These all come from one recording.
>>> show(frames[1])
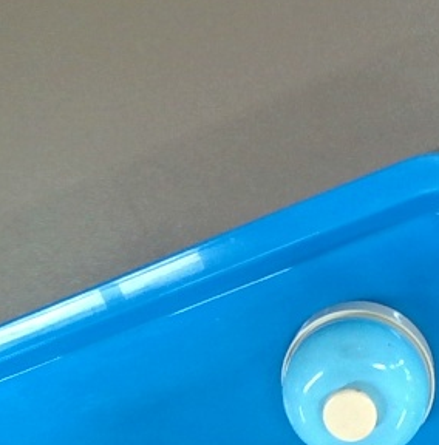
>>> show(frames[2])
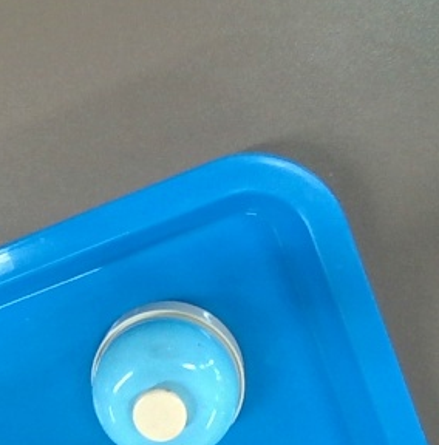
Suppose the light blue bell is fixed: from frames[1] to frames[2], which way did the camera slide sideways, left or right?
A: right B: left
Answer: A
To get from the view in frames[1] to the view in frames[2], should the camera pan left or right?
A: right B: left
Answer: A
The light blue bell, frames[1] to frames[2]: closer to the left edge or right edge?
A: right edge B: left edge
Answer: B
